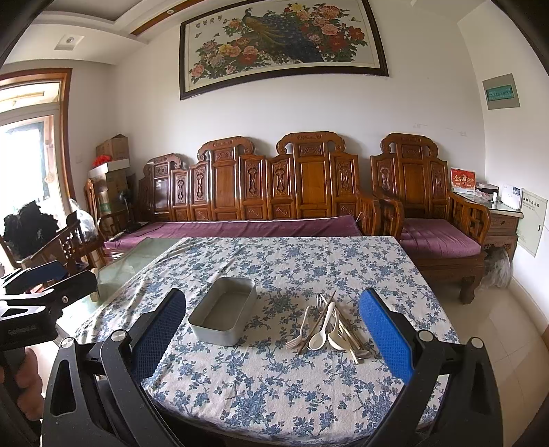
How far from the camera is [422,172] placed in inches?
51.80

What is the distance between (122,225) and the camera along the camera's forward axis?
1.647 metres

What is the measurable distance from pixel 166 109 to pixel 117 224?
3.919 ft

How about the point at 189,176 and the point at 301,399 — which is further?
the point at 189,176

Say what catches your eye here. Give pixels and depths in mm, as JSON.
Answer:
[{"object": "counter", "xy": [260, 389], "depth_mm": 304}]

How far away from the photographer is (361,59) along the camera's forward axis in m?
1.195

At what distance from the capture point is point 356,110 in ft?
4.515

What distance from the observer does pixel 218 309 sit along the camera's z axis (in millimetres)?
532

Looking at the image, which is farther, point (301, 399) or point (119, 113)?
point (119, 113)

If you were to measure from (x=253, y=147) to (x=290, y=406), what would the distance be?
1.634 m

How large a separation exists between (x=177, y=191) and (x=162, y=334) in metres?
1.949

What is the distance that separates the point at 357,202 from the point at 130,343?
155.3 centimetres

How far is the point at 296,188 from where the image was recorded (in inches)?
61.50

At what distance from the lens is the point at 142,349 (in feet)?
0.211

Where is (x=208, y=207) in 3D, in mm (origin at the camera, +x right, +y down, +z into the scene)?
(-561, -135, 1740)

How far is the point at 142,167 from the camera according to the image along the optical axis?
189.5cm

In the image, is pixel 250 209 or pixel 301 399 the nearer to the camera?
pixel 301 399

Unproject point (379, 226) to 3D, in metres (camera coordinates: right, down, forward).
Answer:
(0.513, 0.012, 0.951)
